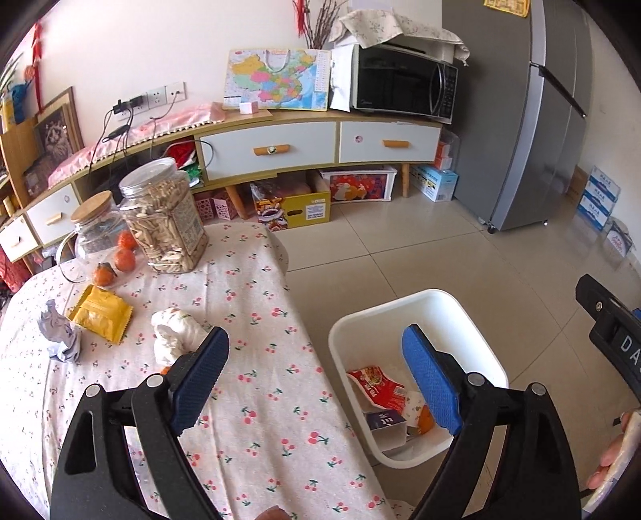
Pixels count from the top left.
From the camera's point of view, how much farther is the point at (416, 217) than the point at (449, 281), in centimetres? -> About 26.3 cm
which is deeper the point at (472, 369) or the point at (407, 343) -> The point at (472, 369)
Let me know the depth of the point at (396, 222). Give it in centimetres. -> About 97.7 cm
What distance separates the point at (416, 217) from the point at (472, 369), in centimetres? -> About 81.2 cm
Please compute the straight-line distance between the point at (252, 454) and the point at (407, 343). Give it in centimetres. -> About 18.0 cm
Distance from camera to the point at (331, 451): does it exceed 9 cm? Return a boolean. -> True
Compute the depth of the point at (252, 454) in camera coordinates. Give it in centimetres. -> About 16.8 cm
